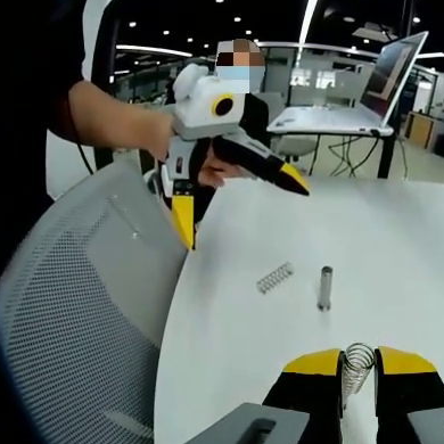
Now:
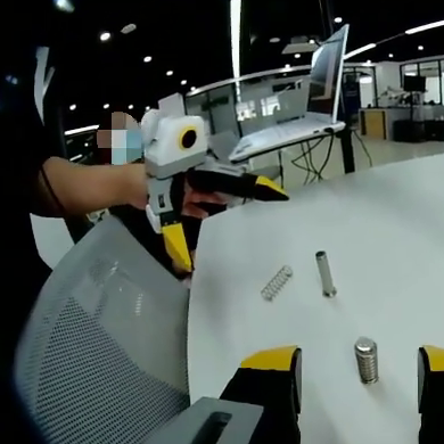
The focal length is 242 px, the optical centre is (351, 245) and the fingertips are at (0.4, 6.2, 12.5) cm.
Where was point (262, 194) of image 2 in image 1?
[284, 182]
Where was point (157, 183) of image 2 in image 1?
[180, 144]
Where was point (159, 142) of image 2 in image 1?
[193, 102]
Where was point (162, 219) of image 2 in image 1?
[175, 186]
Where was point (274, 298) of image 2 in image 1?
[268, 292]
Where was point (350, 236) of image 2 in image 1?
[362, 246]
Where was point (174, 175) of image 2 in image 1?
[200, 139]
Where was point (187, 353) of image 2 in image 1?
[166, 319]
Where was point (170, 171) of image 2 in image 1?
[196, 134]
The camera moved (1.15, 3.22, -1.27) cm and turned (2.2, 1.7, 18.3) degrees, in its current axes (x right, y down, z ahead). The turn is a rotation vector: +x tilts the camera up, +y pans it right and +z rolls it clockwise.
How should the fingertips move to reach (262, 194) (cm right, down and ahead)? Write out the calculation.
In image 1: (284, 182)
Lens distortion: too large to triangulate
Depth ≈ 27.5 cm
Right of the camera ≈ -10.9 cm
Down from the camera ≈ -6.3 cm
From the fingertips = (right, down, depth) - fingertips = (-10.9, -6.3, 27.5) - (0.4, 6.2, 12.5) = (-11.3, -12.5, 15.0) cm
Between the fingers? no
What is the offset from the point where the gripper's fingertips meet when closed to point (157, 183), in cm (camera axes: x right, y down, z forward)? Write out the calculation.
In image 1: (180, 144)
Lens distortion: too large to triangulate
Depth ≈ 19.4 cm
Right of the camera ≈ -21.3 cm
Down from the camera ≈ -6.8 cm
From the fingertips = (right, down, depth) - fingertips = (-21.3, -6.8, 19.4) - (0.4, 6.2, 12.5) = (-21.7, -13.0, 6.9) cm
Between the fingers? no
